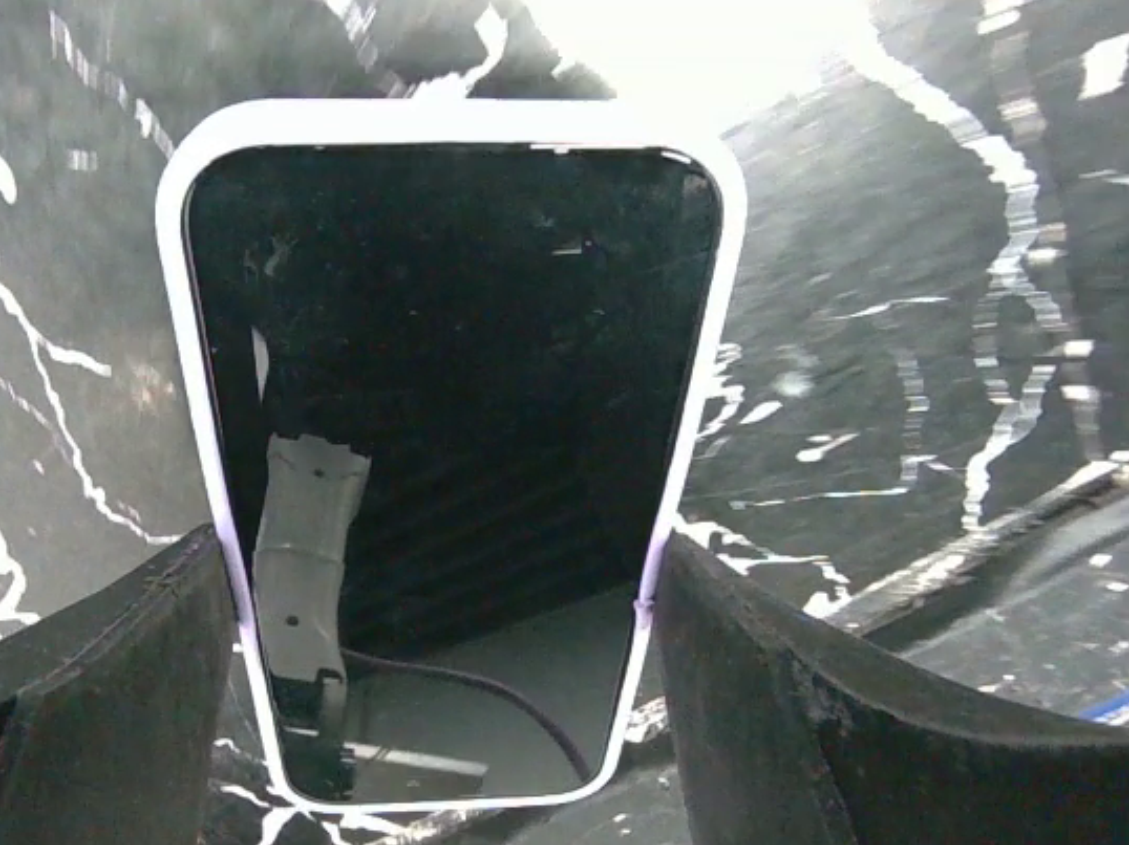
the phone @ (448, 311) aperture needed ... 7.6 cm
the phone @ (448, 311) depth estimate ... 11.3 cm
